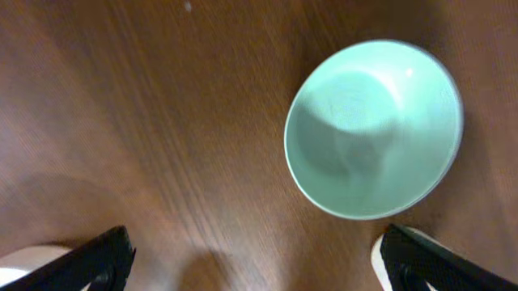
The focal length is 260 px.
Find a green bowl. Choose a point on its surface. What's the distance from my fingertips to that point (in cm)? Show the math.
Where the fingertips would meet: at (257, 239), depth ≈ 9.5 cm
Green bowl: at (372, 128), depth ≈ 21.9 cm
Ahead = object depth - fingertip depth = 21.9 - 9.5 = 12.4 cm
Right of the fingertips ≈ 9.5 cm
Down from the fingertips ≈ -4.8 cm
Total distance = √(ahead² + right² + down²) = √(12.4² + 9.5² + (-4.8)²) = 16.3 cm
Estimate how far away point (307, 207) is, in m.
0.237
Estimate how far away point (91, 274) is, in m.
0.073
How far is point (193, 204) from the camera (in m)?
0.229
